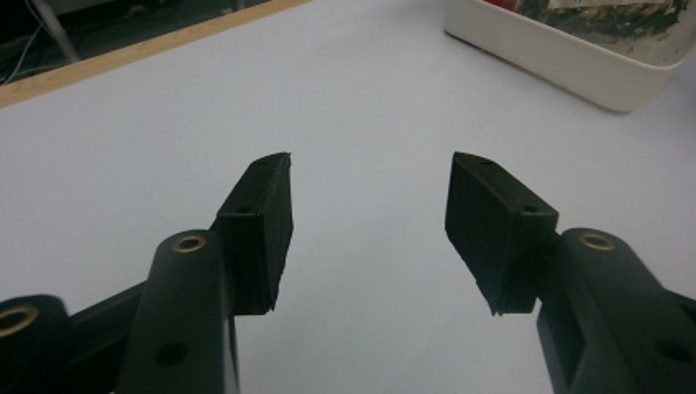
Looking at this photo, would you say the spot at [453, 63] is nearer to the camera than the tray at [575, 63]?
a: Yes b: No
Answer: b
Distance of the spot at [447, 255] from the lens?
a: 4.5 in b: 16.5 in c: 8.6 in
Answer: c
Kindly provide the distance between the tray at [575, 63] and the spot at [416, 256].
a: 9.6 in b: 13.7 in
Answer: a
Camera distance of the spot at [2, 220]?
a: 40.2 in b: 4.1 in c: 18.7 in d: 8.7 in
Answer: d
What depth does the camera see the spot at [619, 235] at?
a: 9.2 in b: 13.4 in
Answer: a
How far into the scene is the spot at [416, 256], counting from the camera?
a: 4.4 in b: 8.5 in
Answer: b
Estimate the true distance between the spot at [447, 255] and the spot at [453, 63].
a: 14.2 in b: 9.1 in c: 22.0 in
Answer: b
